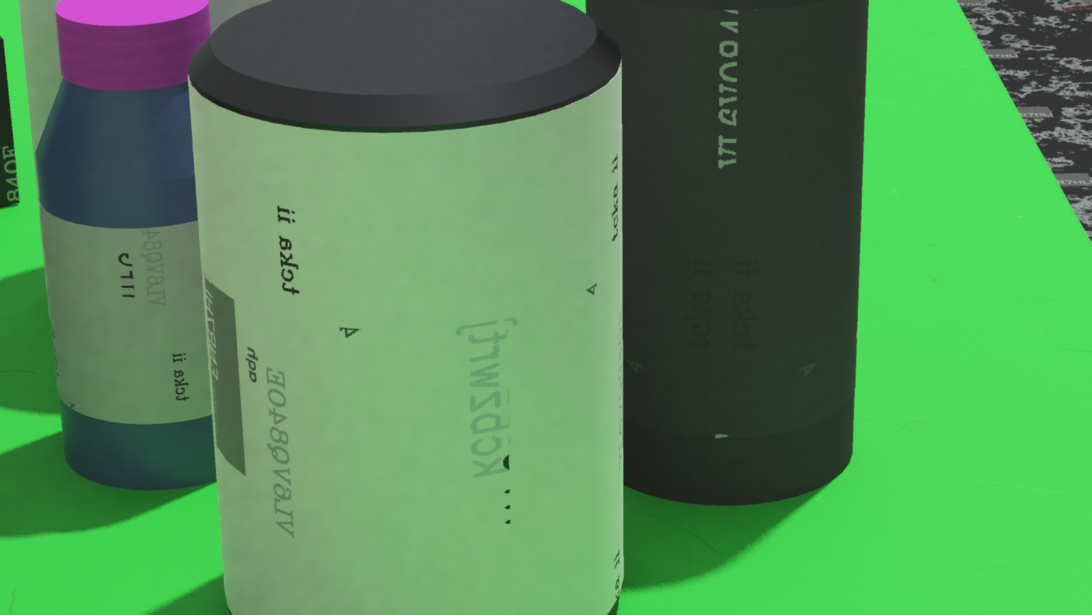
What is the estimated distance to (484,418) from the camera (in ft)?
1.429

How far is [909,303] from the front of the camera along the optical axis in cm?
61.5

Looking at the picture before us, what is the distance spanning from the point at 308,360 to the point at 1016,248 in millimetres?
266

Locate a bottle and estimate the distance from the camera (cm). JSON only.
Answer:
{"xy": [127, 245], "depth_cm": 51.0}

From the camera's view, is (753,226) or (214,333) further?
(753,226)

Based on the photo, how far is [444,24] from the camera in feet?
1.477

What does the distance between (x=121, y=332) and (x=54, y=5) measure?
88 mm

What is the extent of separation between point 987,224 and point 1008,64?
10.438 feet

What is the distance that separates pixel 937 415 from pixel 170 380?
163 mm

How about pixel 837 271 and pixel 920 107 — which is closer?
pixel 837 271

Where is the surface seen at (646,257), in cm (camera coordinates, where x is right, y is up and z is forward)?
(1.9, 1.0, 50.7)

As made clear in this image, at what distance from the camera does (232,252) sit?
1.431 ft

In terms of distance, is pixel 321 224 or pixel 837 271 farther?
pixel 837 271

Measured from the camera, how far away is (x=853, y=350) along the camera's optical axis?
0.528 metres

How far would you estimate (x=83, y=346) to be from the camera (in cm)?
52.3

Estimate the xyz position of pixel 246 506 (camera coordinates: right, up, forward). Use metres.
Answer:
(-0.052, -0.035, 0.455)

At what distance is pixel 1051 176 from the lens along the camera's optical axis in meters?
0.694

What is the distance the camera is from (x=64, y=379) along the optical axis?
53.2cm
